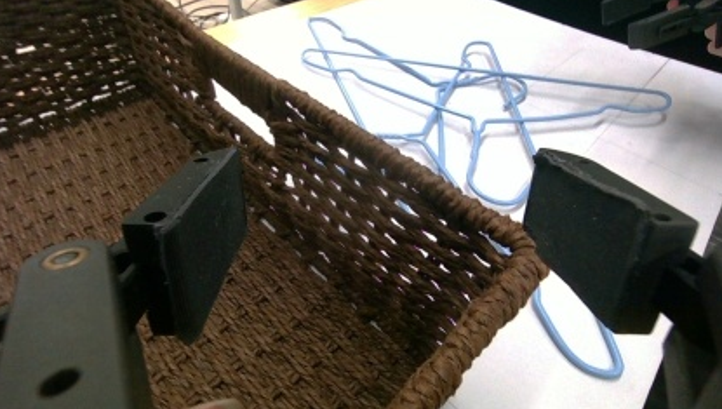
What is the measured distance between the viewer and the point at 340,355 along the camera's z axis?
207 millimetres

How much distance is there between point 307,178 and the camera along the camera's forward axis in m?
0.20

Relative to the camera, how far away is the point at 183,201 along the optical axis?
0.08 meters

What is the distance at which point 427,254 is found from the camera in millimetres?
159

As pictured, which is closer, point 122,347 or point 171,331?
point 122,347

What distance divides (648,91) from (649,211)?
0.47 meters

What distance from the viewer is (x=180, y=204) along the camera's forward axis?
0.07 meters

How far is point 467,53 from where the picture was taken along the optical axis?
47.8 centimetres

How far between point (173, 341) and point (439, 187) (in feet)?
0.55

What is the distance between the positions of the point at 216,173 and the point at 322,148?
0.330 ft

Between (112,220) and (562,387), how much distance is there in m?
0.30

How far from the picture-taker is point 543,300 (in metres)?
0.24

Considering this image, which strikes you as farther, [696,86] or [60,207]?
[696,86]

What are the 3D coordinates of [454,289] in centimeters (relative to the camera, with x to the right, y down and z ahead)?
(3.9, 3.5, 15.5)

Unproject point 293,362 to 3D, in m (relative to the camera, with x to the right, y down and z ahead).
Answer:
(-0.036, 0.085, 0.203)

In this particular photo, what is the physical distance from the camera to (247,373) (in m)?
0.20

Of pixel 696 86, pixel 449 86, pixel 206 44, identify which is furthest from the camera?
pixel 696 86

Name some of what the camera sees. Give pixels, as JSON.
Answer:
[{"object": "hangers", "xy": [481, 117]}]
